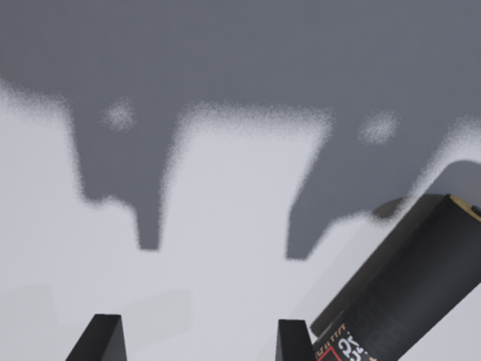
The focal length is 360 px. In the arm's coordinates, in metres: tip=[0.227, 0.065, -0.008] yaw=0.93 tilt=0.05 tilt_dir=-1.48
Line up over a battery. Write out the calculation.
Battery: pixel (410, 288)
Where the gripper would land: (214, 268)
Gap right in the picture ≈ 0.057 m
Gap up in the picture ≈ 0.011 m, ignoring height (the point only appears below the landing spot because of the viewpoint)
Picture right, in the arm's axes = (cos(yaw), sin(yaw)) = (cos(0.93), sin(0.93)) = (0.598, 0.802)
Picture up, in the arm's axes = (-sin(yaw), cos(yaw)) = (-0.802, 0.598)
Move = gap right * picture right + gap up * picture up = 0.057 * (0.598, 0.802) + 0.011 * (-0.802, 0.598) = (0.025, 0.052) m
Target = tip + move = (0.227, 0.065) + (0.025, 0.052) = (0.252, 0.117) m
Distance to move = sqrt(0.025^2 + 0.052^2) = 0.058 m
Lined up before moving (within 0.02 m)? 0.058 >= 0.02, so no
